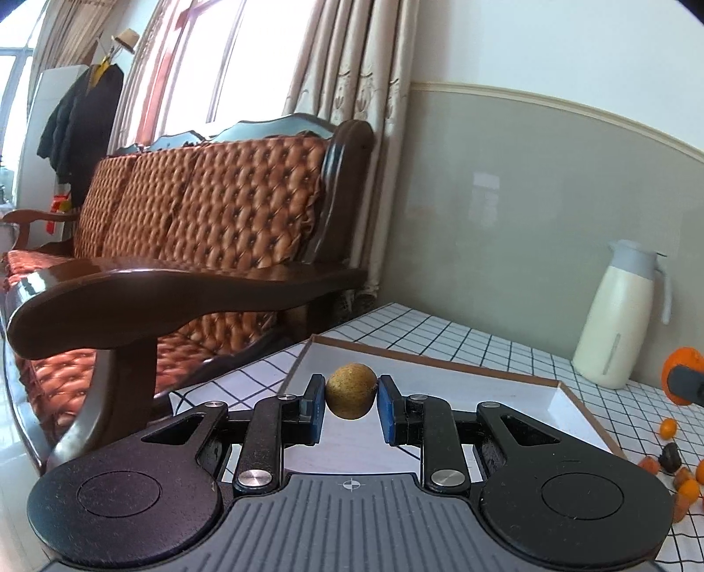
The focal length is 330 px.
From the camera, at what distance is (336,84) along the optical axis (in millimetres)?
705

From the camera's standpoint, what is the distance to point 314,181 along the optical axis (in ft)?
2.133

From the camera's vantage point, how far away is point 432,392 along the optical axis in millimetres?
379

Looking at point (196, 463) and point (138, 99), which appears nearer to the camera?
point (196, 463)

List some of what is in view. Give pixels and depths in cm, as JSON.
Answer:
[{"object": "checked tablecloth", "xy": [462, 339], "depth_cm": 60.2}, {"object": "shallow white-floored cardboard box", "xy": [567, 406], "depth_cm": 33.1}, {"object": "small brown round fruit", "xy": [351, 391], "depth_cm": 12.6}]

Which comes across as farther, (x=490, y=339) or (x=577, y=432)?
(x=490, y=339)

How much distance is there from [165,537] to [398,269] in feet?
2.552

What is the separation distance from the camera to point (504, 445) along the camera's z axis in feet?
0.227

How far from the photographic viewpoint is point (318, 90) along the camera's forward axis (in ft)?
2.362

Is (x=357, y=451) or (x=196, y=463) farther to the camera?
(x=357, y=451)

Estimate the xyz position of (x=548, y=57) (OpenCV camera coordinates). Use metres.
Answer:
(0.483, -0.605, 0.526)

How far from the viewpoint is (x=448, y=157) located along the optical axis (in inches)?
27.19

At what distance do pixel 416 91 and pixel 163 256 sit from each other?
821 mm

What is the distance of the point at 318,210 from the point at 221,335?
0.350 metres

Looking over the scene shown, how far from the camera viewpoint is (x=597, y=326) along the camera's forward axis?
0.482 m

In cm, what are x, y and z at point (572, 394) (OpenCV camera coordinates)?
(27.9, 11.6, 33.6)

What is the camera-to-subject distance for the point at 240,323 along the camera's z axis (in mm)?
673

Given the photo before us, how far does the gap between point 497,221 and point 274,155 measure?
1.738ft
